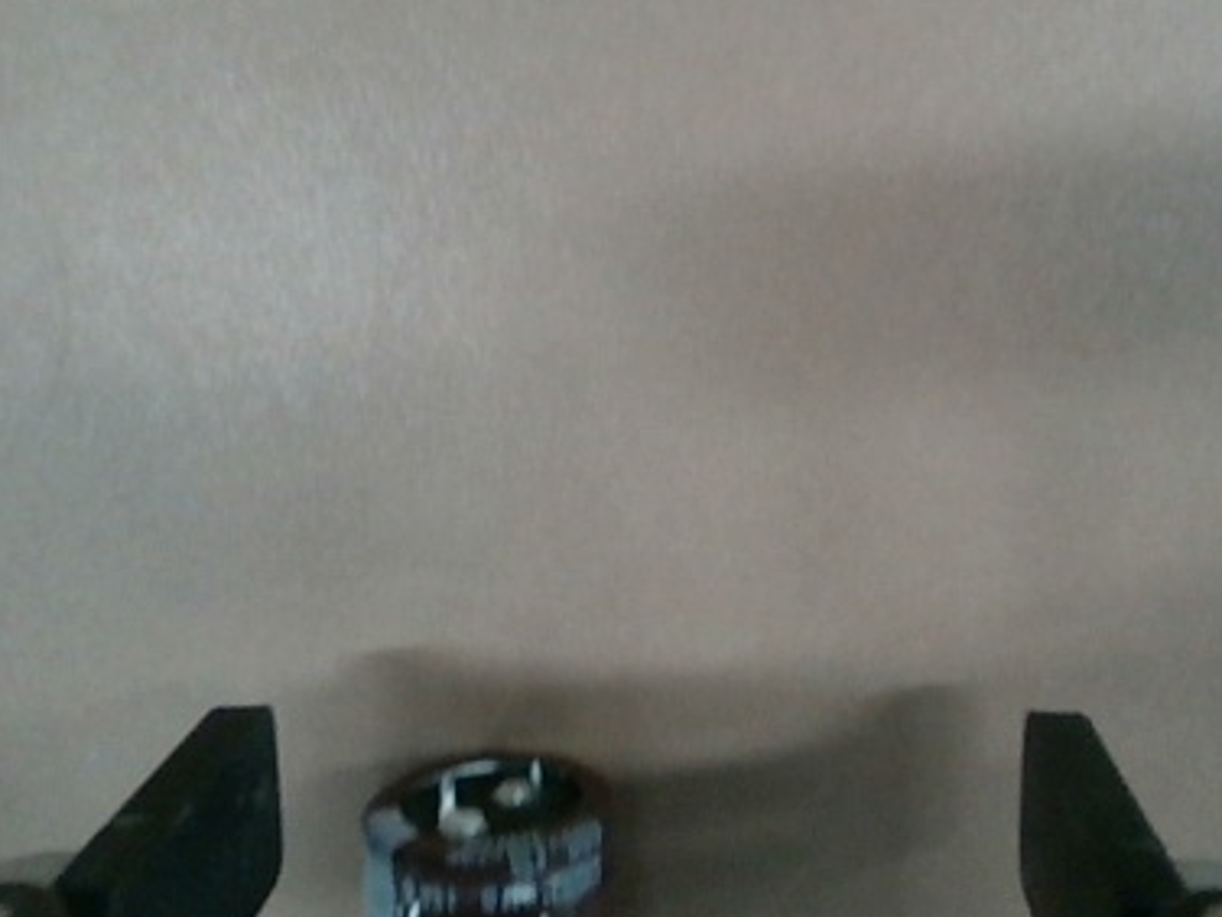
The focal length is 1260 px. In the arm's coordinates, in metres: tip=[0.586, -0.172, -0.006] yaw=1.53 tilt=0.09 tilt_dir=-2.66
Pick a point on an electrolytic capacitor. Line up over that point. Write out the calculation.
Electrolytic capacitor: at (489, 908)
Going straight down, the gripper lands at: (649, 779)
Offset right in the image ≈ -0.015 m
Offset up in the image ≈ -0.003 m
Image right, in the arm's axes = (cos(yaw), sin(yaw)) = (cos(1.53), sin(1.53)) = (0.041, 0.999)
Image up, in the arm's axes = (-sin(yaw), cos(yaw)) = (-0.999, 0.041)
Move = offset right × image right + offset up × image up = -0.015 × (0.041, 0.999) + (-0.003) × (-0.999, 0.041) = (0.002, -0.015) m
Target = tip + move = (0.586, -0.172) + (0.002, -0.015) = (0.588, -0.187) m
Distance to move = √(0.002² + (-0.015)²) = 0.015 m
Already lined up (within 0.02 m)? 0.015 < 0.02, so yes
